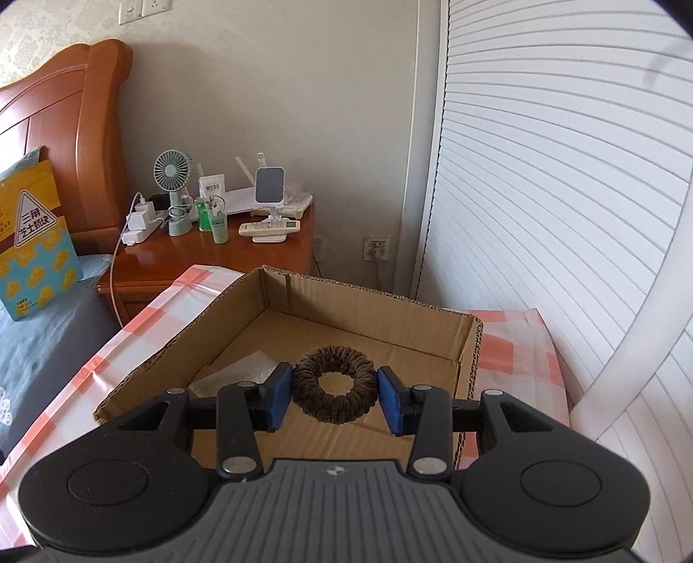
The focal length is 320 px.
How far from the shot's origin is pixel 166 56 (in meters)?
0.608

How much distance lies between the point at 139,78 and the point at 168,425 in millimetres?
1002

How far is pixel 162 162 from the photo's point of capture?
64.0 cm

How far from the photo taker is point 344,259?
105.0 cm

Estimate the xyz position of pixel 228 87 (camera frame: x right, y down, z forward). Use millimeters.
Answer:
(-284, -564, 699)

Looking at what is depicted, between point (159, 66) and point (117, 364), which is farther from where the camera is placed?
point (159, 66)

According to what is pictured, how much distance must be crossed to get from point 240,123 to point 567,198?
793 mm

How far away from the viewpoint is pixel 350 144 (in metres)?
0.825

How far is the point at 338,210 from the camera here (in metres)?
0.948

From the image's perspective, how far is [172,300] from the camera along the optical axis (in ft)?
1.396

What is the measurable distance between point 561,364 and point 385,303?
26.3cm

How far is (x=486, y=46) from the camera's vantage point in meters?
0.430

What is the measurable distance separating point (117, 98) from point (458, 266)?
965 millimetres

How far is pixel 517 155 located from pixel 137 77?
3.156 ft

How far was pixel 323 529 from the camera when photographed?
41mm

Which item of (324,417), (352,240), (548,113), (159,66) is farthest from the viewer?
(352,240)

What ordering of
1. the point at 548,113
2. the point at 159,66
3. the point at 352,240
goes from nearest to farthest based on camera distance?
1. the point at 548,113
2. the point at 159,66
3. the point at 352,240

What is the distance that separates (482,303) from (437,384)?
0.357m

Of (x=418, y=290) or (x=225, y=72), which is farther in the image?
(x=418, y=290)

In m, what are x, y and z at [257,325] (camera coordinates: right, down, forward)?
(-0.090, 0.033, 0.370)

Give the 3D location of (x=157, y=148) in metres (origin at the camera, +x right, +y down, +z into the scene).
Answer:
(-0.518, -0.437, 0.772)

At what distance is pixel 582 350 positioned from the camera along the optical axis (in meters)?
0.304

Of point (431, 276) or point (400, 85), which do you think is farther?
point (431, 276)
